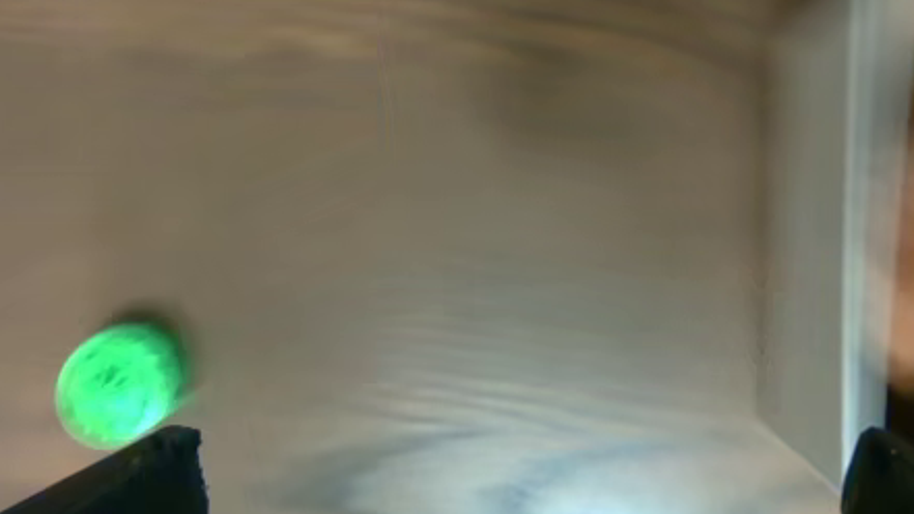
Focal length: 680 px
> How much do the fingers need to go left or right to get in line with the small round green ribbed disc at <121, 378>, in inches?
7.3 to the left
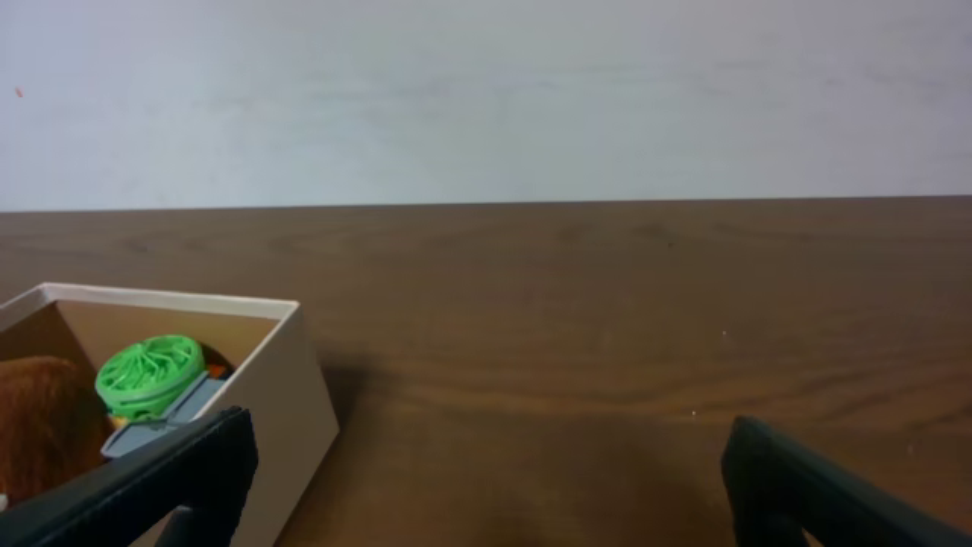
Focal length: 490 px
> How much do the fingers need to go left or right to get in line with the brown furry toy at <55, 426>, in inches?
8.4 to the left
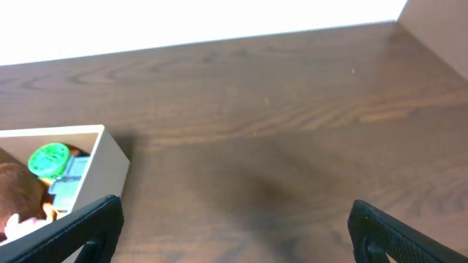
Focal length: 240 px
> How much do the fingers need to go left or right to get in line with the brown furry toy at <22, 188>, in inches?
11.0 to the left
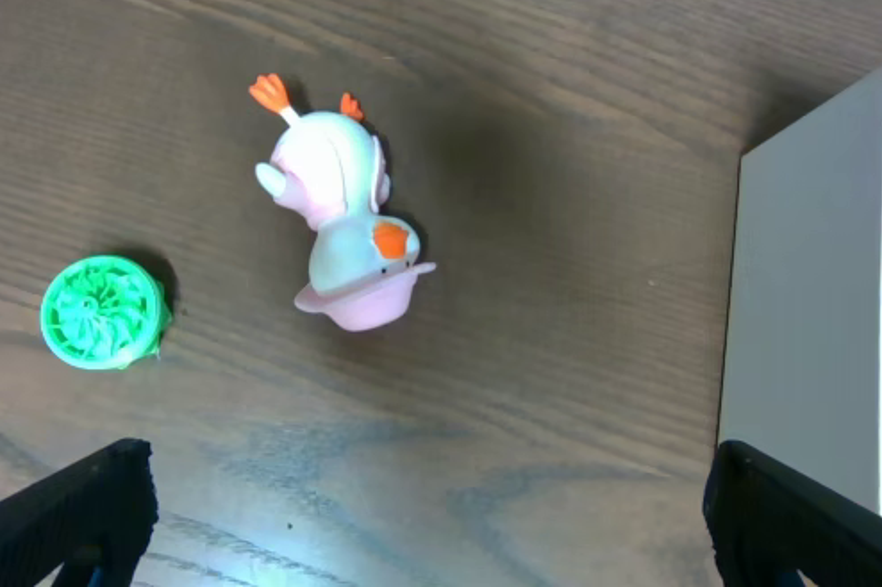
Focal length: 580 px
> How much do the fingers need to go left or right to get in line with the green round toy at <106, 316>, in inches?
5.5 to the left
